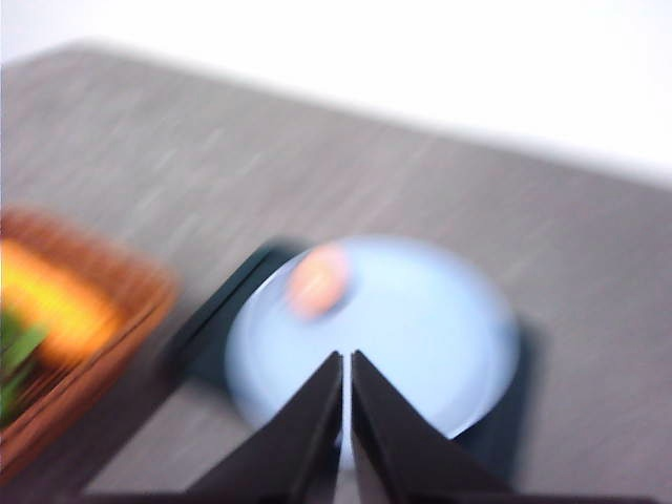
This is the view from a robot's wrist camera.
| the point at (x=212, y=370) camera distance (millimetres) | 345 |
| distance between the point at (x=632, y=414) and the point at (x=176, y=99) (millimetres) | 674 |
| distance from camera to the point at (x=165, y=416) (millimetres) | 319 |
| 3D distance between the point at (x=406, y=332) and the point at (x=212, y=370) (millimetres) | 150 |
| the point at (x=406, y=332) depth value (millimetres) | 375 |
| the point at (x=481, y=278) observed depth (millimetres) | 443 |
